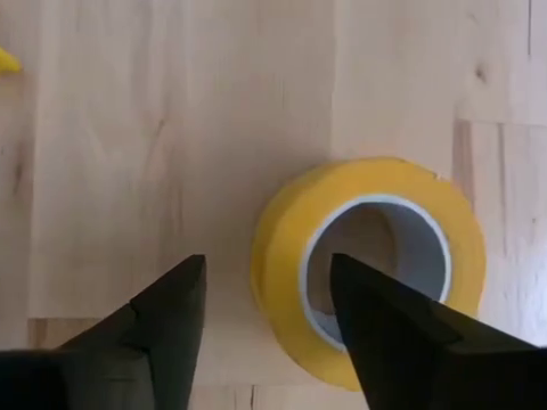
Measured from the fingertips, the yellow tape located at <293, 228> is 21 mm away.
